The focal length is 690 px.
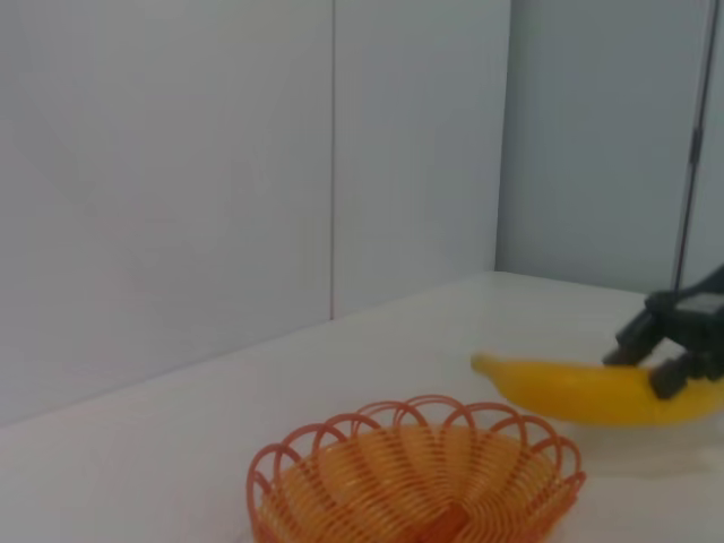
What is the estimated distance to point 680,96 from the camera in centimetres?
80.4

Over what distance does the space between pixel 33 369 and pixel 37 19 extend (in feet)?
0.744

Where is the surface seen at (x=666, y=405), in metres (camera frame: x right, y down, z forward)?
(0.181, 0.076, 0.402)

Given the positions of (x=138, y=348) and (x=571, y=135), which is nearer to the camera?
(x=138, y=348)

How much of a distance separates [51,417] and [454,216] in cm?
54.0

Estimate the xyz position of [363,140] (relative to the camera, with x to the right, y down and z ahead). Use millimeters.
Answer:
(9, -135, 696)

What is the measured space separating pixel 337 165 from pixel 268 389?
0.244 m

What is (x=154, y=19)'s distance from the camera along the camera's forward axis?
1.600 feet

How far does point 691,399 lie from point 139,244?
0.386 metres

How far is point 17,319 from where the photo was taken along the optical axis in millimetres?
456

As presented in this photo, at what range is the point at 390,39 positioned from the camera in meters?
0.698

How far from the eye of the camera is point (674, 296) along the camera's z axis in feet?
1.441

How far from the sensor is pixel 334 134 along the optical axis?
658 mm

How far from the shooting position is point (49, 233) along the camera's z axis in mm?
460

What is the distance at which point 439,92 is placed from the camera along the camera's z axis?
0.785 meters

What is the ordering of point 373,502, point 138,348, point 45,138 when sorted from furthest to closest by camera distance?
point 138,348 → point 45,138 → point 373,502

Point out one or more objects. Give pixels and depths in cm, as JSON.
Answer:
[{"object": "banana", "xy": [566, 390], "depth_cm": 38.7}]

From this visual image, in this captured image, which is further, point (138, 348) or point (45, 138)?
point (138, 348)
